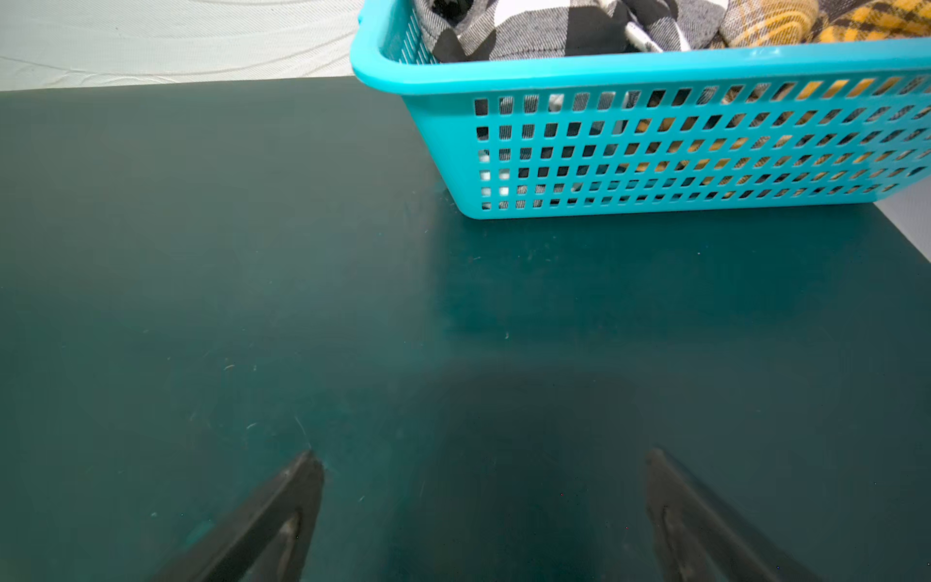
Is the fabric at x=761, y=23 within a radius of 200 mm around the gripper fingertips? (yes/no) no
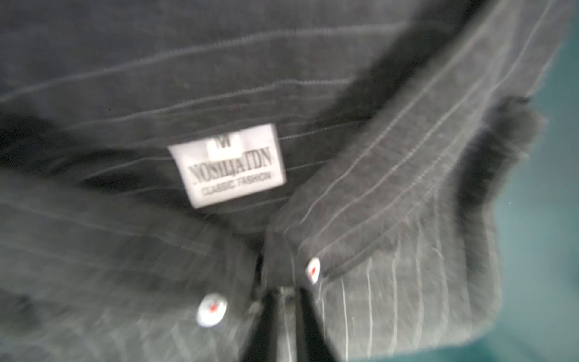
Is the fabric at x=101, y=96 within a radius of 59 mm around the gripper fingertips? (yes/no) no
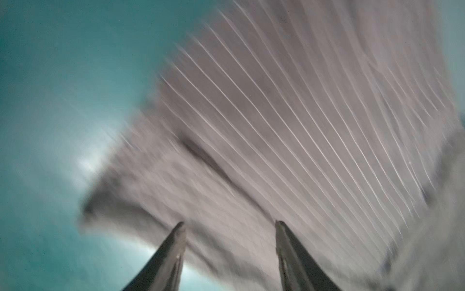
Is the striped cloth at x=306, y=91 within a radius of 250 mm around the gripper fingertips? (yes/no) yes
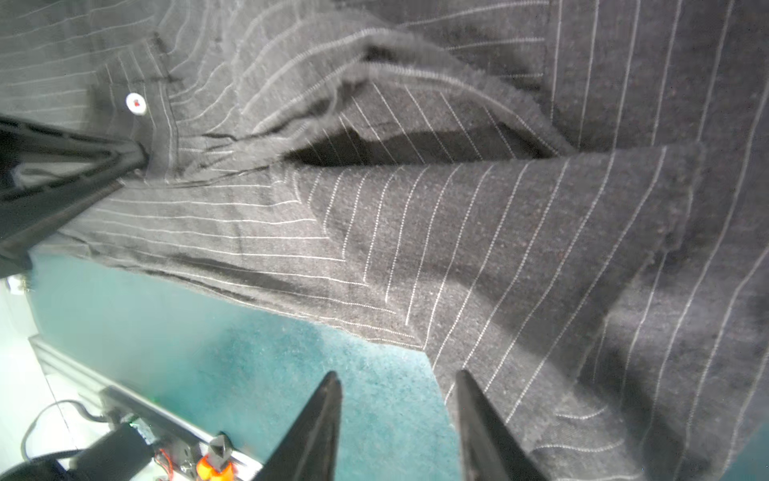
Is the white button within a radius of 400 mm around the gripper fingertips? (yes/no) yes
